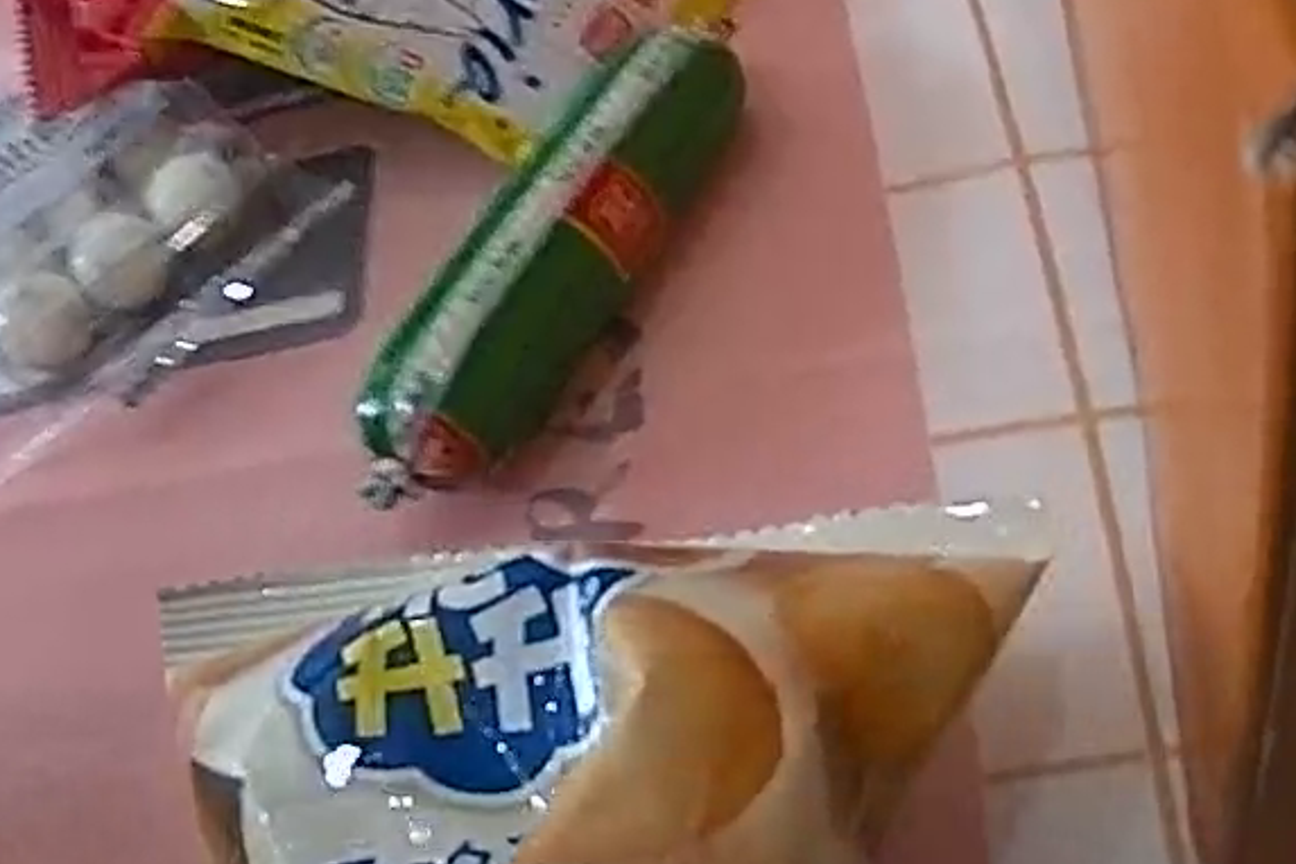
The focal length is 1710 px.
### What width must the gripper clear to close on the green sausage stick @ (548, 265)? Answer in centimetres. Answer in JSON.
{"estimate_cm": 2.3}

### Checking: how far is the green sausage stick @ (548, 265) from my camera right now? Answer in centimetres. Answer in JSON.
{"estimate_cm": 23.3}

